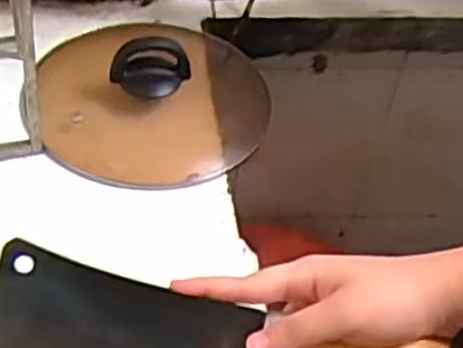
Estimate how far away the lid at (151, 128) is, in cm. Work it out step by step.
Edges: (37, 106), (270, 106)
Real size: about 23.1 cm
Size in pixels = 270 - 37 = 233 px
Focal length: about 780 px
Distance from the camera = focal length * real size / size in pixels = 780 * 23.1 / 233 = 77.3 cm
